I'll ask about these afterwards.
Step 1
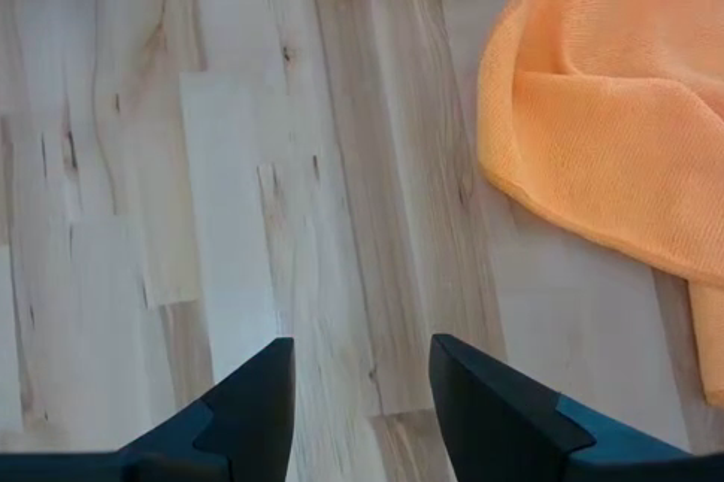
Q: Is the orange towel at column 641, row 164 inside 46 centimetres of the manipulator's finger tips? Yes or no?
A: yes
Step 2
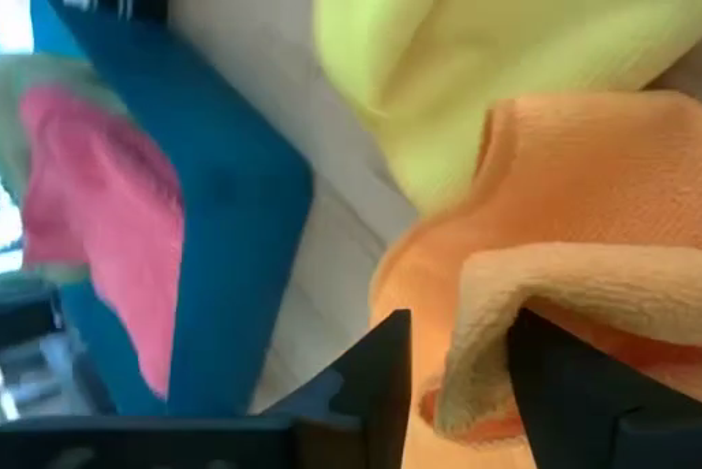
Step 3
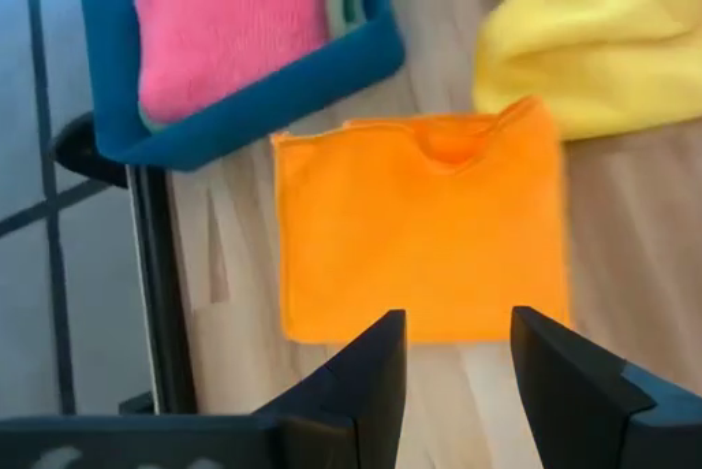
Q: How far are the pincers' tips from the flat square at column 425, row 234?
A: Roughly 19.1 centimetres.
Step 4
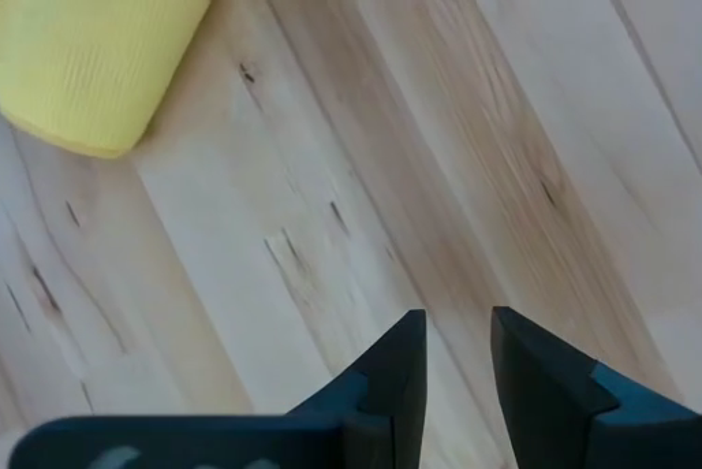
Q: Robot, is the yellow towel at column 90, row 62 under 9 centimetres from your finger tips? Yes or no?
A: no
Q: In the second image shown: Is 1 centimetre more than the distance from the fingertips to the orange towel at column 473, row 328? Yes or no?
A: no
